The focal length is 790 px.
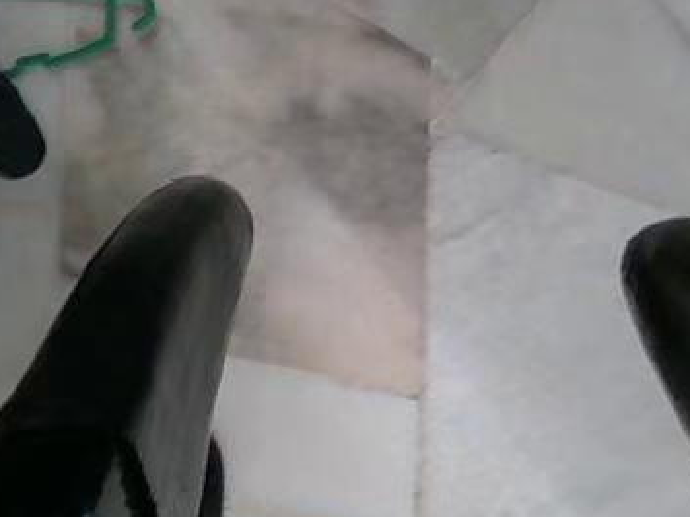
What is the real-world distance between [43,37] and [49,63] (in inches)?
0.90

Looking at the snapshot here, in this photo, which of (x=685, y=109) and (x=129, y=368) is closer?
(x=129, y=368)

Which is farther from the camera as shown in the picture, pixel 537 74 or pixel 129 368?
pixel 537 74

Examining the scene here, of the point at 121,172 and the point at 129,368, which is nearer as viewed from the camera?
the point at 129,368

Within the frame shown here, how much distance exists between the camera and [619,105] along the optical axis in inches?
27.28

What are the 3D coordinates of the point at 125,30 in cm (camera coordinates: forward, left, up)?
(66.4, 18.6, 19.3)

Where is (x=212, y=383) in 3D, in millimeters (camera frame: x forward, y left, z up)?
(80, 13, -13)

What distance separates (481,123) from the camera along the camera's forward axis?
2.231 ft

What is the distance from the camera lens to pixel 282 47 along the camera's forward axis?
673mm

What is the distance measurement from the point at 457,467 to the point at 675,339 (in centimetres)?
58.3

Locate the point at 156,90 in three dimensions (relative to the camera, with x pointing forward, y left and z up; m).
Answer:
(0.661, 0.158, 0.141)

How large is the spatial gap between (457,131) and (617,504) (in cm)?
34.5

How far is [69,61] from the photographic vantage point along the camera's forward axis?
656 millimetres

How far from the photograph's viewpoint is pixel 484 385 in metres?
0.657

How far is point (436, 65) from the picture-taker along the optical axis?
682 mm

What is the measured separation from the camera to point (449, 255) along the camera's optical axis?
26.21 inches

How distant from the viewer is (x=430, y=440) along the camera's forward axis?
64.8 cm

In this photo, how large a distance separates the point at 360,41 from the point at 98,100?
22.8 cm

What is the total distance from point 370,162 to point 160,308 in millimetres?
607

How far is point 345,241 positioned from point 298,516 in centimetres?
22.6

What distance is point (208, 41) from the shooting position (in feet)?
2.194
